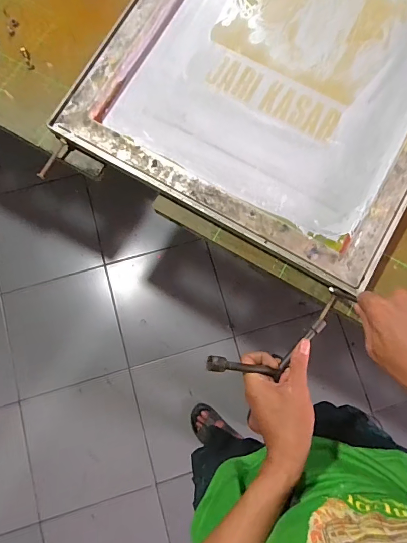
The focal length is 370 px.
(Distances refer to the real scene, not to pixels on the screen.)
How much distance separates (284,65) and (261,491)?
0.569 metres

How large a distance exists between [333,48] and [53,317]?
54.67 inches

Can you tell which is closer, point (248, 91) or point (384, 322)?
point (384, 322)

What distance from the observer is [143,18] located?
552 mm

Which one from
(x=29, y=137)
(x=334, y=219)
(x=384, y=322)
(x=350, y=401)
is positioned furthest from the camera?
(x=350, y=401)

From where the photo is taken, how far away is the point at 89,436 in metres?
1.431

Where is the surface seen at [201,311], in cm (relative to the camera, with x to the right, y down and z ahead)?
(-0.3, 16.0, 148.1)

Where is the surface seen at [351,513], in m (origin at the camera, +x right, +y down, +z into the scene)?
(0.141, 0.230, 0.347)

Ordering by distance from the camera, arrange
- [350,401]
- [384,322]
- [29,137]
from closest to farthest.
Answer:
1. [384,322]
2. [29,137]
3. [350,401]

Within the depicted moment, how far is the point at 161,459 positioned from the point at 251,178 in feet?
3.943

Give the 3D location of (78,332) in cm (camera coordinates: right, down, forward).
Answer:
(-49.6, 24.6, 150.6)

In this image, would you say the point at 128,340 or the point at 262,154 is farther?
the point at 128,340

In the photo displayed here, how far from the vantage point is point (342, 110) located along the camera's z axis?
0.529 m

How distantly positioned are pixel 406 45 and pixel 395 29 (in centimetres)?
3.1

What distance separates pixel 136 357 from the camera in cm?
143.9

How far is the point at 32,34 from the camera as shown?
0.602 m

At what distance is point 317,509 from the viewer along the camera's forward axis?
339 millimetres

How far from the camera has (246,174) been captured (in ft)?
1.721

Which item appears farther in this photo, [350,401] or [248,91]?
[350,401]

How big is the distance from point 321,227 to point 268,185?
95mm

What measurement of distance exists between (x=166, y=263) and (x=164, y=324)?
0.252 metres

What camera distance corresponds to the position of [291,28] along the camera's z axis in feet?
1.833

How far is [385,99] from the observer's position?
531 millimetres
